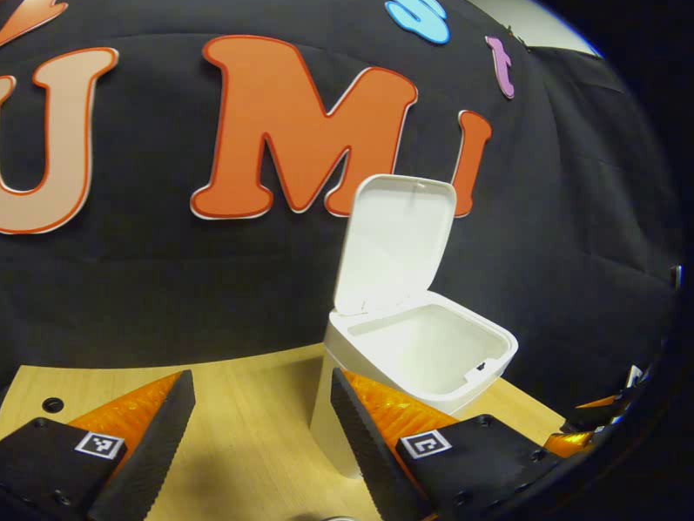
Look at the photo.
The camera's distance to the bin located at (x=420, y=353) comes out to 44 cm.
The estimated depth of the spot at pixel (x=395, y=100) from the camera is 41 cm.
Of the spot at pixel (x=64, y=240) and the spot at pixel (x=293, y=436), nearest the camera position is the spot at pixel (x=64, y=240).
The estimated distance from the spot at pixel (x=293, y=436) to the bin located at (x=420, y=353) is 27 cm.
